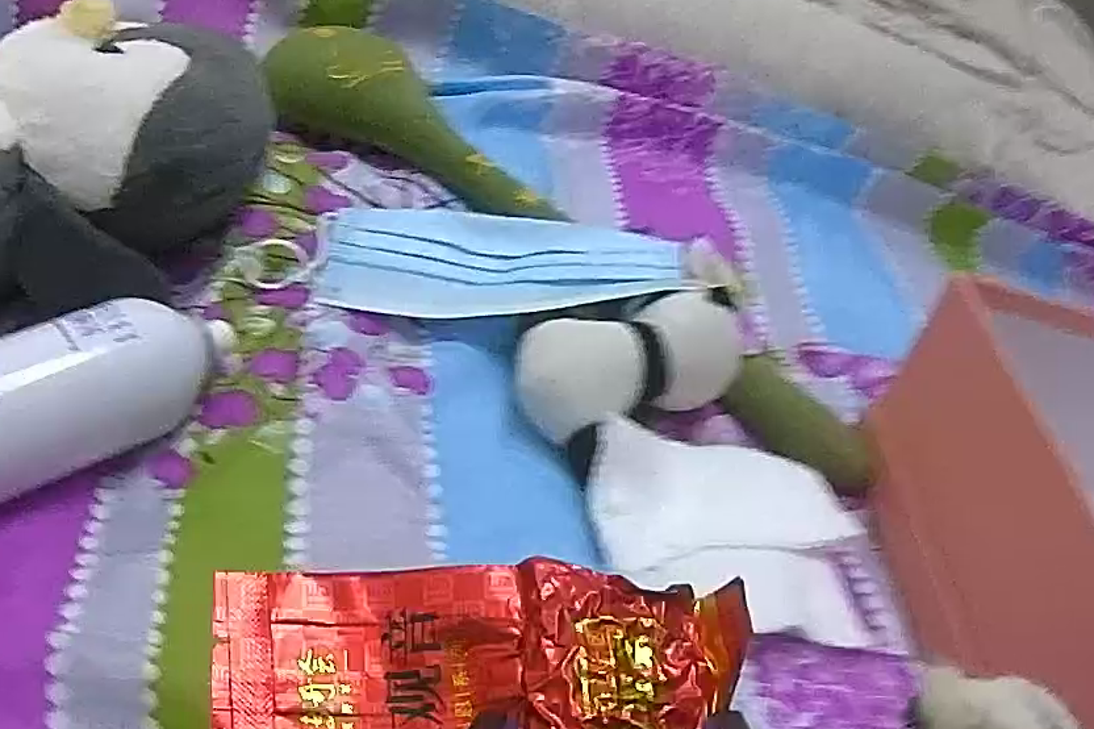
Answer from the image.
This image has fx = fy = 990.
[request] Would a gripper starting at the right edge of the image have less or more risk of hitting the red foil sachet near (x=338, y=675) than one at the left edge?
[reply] Less.
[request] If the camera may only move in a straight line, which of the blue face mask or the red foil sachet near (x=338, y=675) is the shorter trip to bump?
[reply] The red foil sachet.
